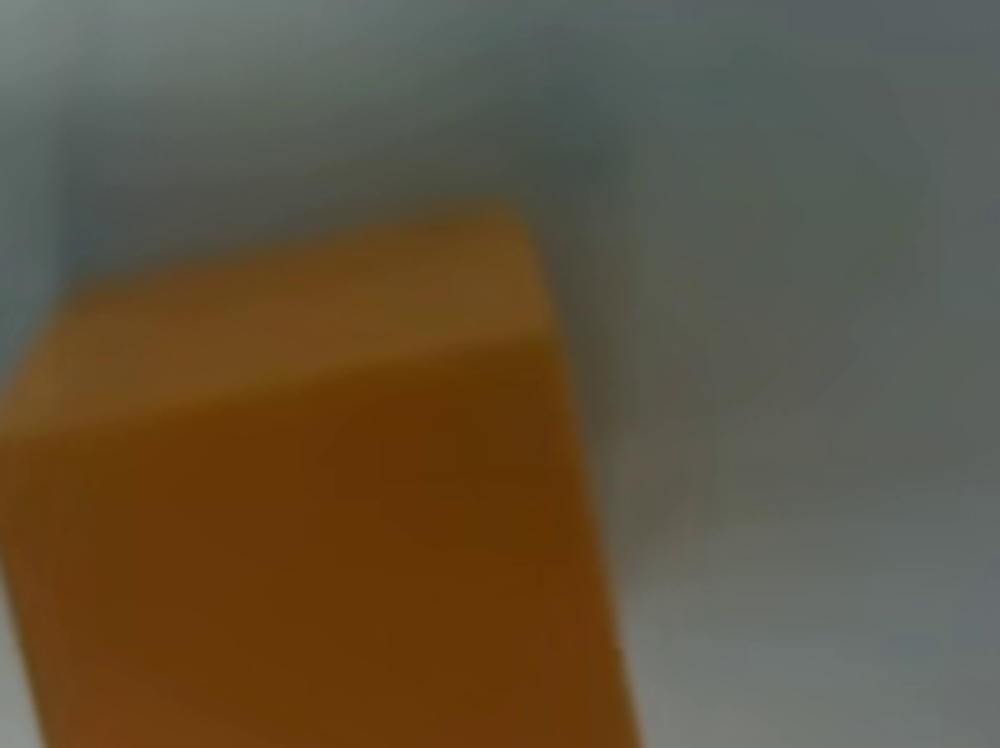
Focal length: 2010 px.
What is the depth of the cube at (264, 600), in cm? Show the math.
Actual span ≈ 3.7 cm
Edge pixels: (22, 649), (594, 535)
Span in pixels = √((594 − 22)² + (649 − 535)²) = 583 px
Depth = focal length × actual span / span in pixels = 2010 × 3.7 / 583 = 12.8 cm
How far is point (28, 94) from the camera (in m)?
0.160
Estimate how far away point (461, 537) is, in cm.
12.6
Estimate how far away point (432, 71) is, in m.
0.159
